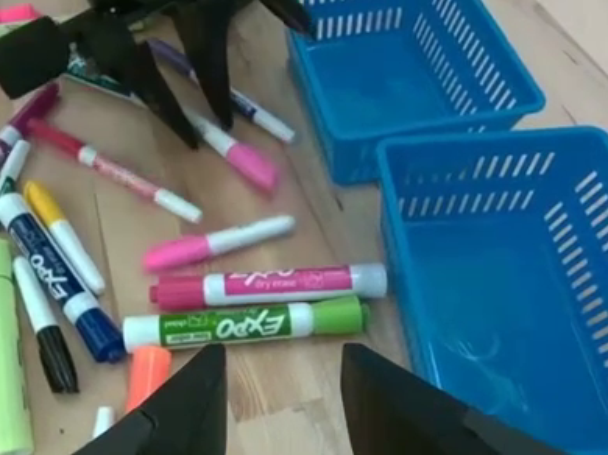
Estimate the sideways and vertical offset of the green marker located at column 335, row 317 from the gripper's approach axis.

37 mm right, 51 mm down

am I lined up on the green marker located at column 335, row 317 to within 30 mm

nope

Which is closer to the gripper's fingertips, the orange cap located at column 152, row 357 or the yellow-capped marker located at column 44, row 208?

the orange cap

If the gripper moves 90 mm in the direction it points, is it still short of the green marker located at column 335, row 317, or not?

yep

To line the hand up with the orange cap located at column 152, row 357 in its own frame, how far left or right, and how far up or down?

51 mm left, 66 mm down

